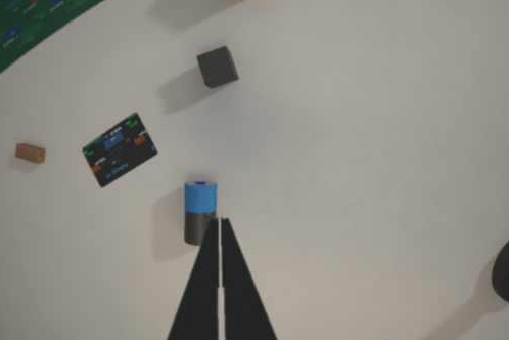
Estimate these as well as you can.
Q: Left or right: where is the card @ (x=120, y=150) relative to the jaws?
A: Left.
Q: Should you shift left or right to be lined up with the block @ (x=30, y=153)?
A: Left.
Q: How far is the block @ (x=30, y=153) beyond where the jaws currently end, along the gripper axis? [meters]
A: Approximately 0.217 meters.
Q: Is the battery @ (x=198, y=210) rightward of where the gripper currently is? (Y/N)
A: N.
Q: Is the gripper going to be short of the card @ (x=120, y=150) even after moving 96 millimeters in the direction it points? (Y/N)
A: Y.
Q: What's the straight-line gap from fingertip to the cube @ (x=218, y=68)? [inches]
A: Approximately 8.2 inches.
